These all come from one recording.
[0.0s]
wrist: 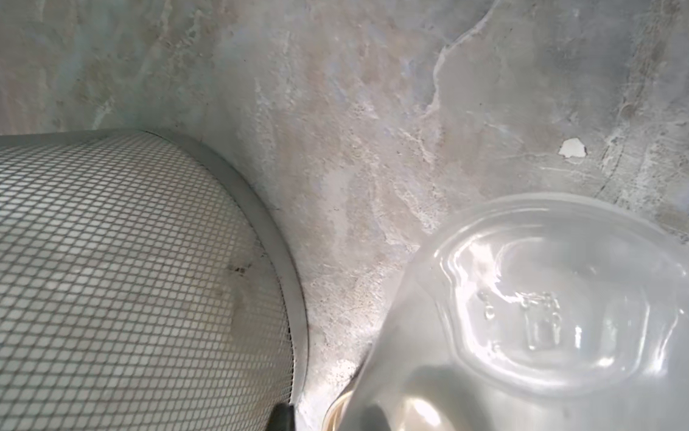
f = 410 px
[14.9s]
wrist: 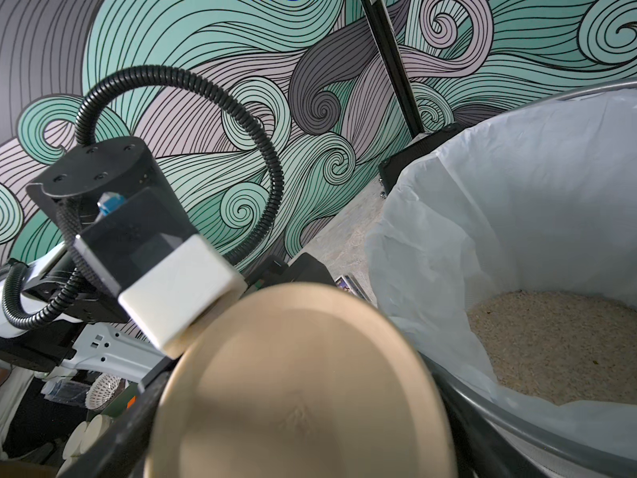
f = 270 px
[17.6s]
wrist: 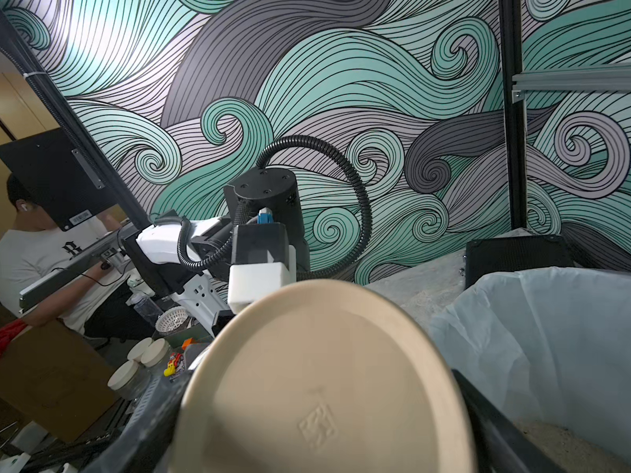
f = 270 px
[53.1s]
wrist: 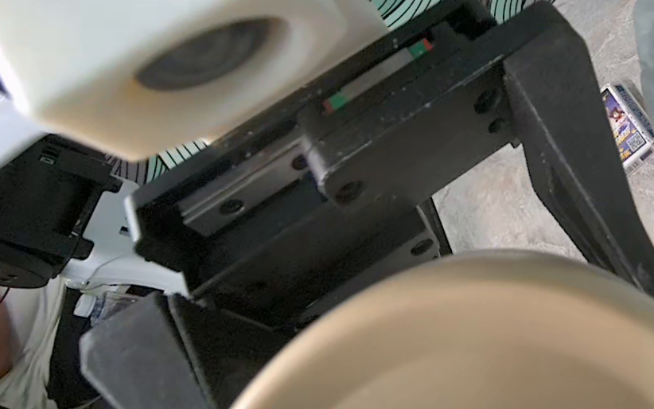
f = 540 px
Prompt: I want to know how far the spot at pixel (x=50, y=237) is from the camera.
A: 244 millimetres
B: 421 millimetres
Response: B: 421 millimetres

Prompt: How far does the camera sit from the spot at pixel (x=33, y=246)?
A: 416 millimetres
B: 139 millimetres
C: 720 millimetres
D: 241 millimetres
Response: A: 416 millimetres

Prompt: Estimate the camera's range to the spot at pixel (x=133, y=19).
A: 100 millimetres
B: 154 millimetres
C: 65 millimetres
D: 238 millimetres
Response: C: 65 millimetres

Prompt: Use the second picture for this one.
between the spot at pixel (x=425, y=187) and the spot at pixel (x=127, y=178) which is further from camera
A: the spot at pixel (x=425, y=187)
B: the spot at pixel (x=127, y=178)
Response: A: the spot at pixel (x=425, y=187)

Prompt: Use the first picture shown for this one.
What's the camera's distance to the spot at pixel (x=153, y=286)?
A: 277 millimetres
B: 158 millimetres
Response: B: 158 millimetres

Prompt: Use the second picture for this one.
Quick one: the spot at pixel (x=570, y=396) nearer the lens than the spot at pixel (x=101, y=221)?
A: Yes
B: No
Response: B: No

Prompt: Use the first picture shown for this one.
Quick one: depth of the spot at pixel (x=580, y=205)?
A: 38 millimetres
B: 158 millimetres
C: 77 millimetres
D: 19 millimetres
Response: B: 158 millimetres

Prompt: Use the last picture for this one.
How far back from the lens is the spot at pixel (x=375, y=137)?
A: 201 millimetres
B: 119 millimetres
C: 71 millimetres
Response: B: 119 millimetres

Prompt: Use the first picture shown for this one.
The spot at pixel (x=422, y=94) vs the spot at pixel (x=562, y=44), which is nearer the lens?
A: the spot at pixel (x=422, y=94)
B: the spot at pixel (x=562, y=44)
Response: B: the spot at pixel (x=562, y=44)

